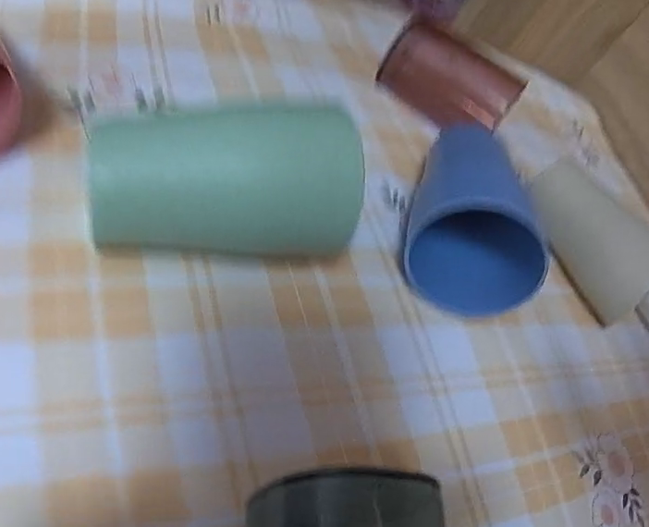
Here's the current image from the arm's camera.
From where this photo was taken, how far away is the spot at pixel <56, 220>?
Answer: 23.0 centimeters
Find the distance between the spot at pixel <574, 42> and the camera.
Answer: 57.0 centimeters
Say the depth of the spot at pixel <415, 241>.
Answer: 28.6 centimeters
